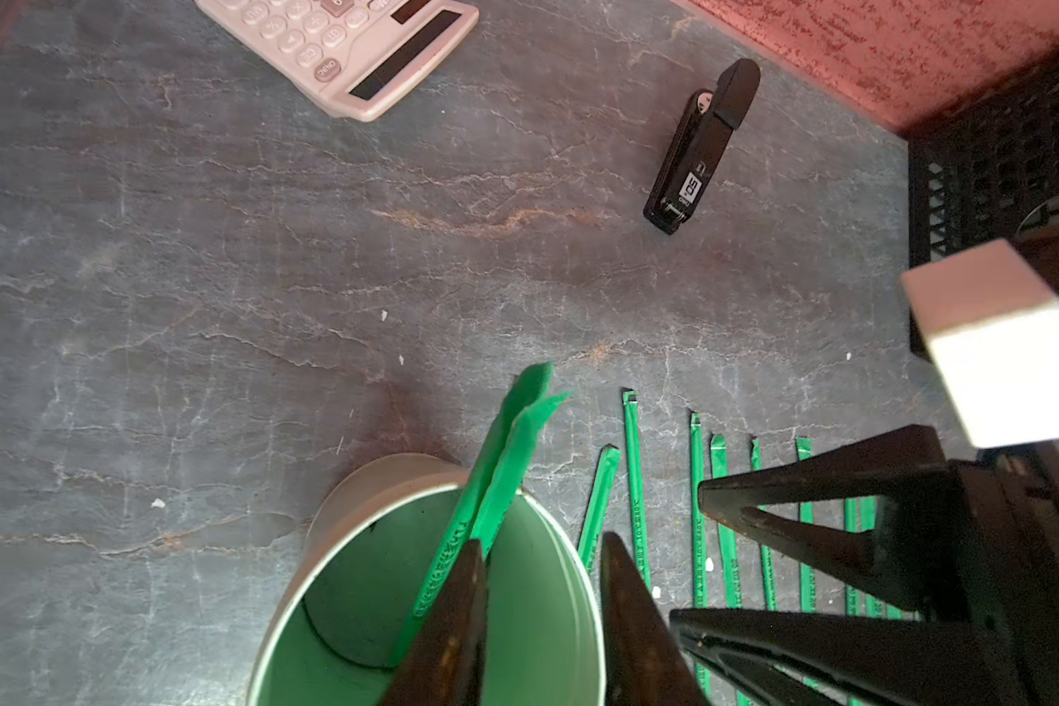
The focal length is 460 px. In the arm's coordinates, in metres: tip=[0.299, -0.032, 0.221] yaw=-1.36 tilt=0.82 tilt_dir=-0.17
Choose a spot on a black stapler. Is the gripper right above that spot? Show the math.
Black stapler: pixel (713, 112)
Where the gripper would land: (415, 476)
Offset right in the image ≈ 0.215 m
Offset up in the image ≈ 0.261 m
Image right, in the arm's axes = (cos(yaw), sin(yaw)) = (cos(-1.36), sin(-1.36)) = (0.209, -0.978)
Image up, in the arm's axes = (-sin(yaw), cos(yaw)) = (0.978, 0.209)
Move = offset right · image right + offset up · image up = 0.215 · (0.209, -0.978) + 0.261 · (0.978, 0.209) = (0.300, -0.156) m
New position = tip + move = (0.299, -0.032) + (0.300, -0.156) = (0.599, -0.188) m
Length of the move = √(0.300² + (-0.156)²) = 0.338 m
Lined up (within 0.02 m)? 0.338 ≥ 0.02, so no
